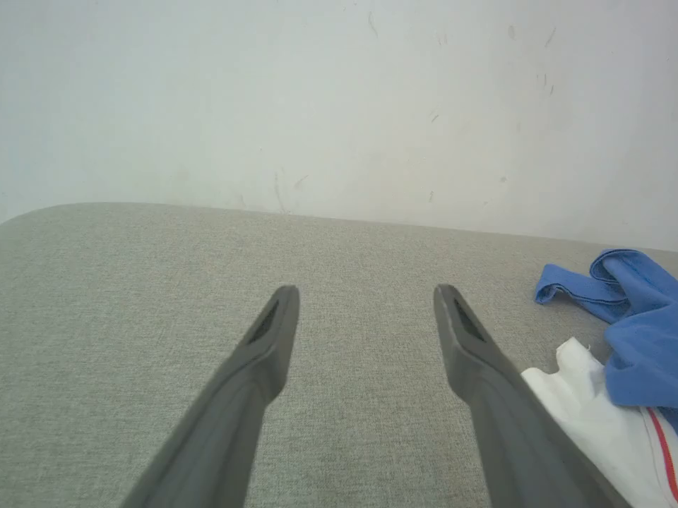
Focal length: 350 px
For this image, determine the depth of the surface at (540, 368).
=> Approximately 23.8 centimeters
Is the surface at (2, 365) in excess of 45 centimeters from the lens? Return a boolean.
=> False
the camera and the surface at (147, 250) less than 10 centimeters apart? Return a boolean.
=> False
depth from camera for the surface at (387, 214)
=> Approximately 62.0 centimeters
What depth does the camera see the surface at (440, 487) at?
=> Approximately 17.6 centimeters
What is the distance between the camera and the surface at (98, 116)?
=> Approximately 51.4 centimeters
